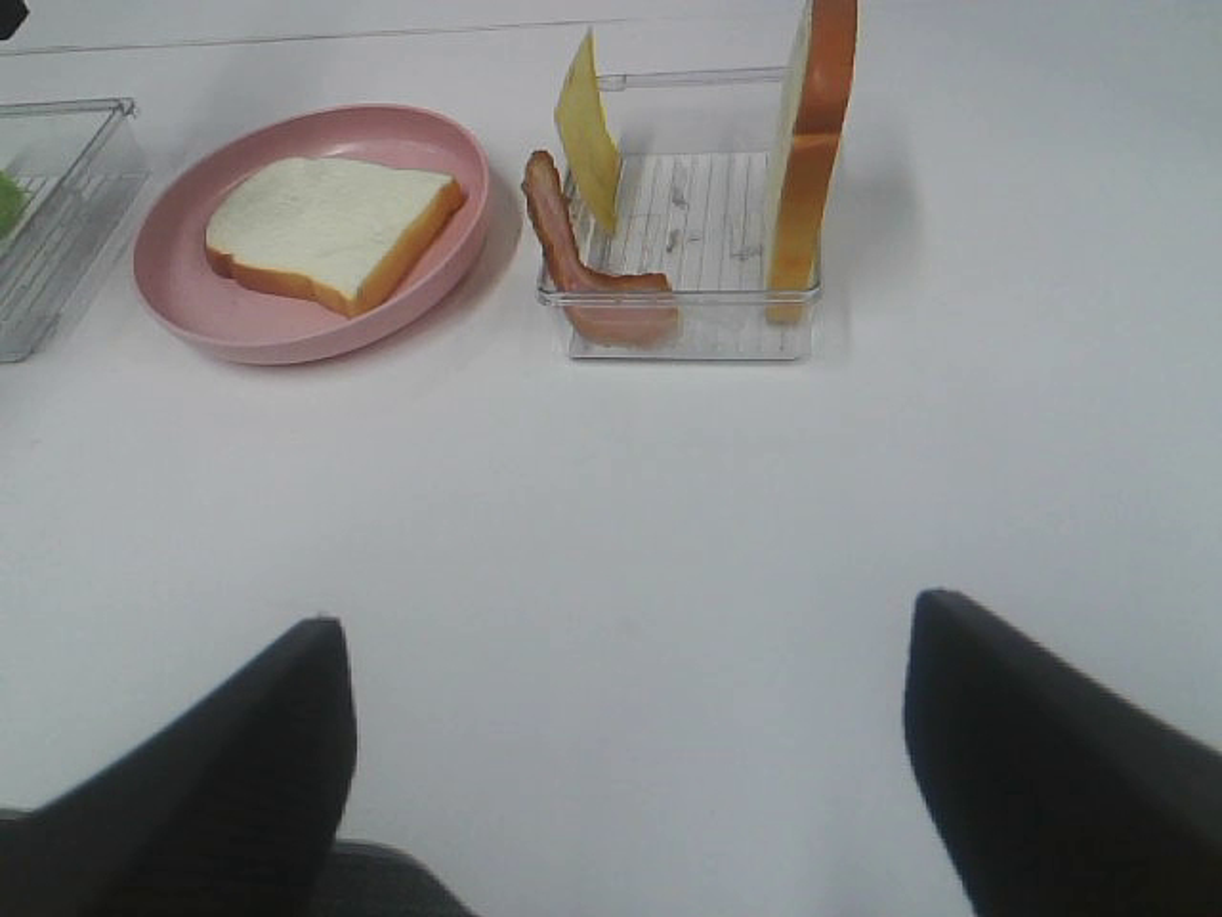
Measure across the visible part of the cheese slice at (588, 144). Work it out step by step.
Actual span ≈ 9.2 cm
Opposite edges: (571, 62), (608, 234)
Span in pixels = √((608 - 571)² + (234 - 62)²) = 176 px
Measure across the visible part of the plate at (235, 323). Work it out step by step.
Actual span ≈ 19.7 cm
Opposite edges: (144, 293), (488, 178)
Span in pixels = √((488 - 144)² + (293 - 178)²) = 363 px
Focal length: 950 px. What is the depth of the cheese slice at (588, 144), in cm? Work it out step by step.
Depth = focal length × actual span / span in pixels = 950 × 9.2 / 176 = 49.7 cm
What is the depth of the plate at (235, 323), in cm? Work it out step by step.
Depth = focal length × actual span / span in pixels = 950 × 19.7 / 363 = 51.6 cm
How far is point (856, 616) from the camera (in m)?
0.374
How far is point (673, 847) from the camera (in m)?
0.328
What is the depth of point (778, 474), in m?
0.423
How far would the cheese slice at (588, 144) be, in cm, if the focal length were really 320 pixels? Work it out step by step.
Depth = focal length × actual span / span in pixels = 320 × 9.2 / 176 = 16.7 cm
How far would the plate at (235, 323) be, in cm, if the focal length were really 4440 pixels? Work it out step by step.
Depth = focal length × actual span / span in pixels = 4440 × 19.7 / 363 = 241.0 cm
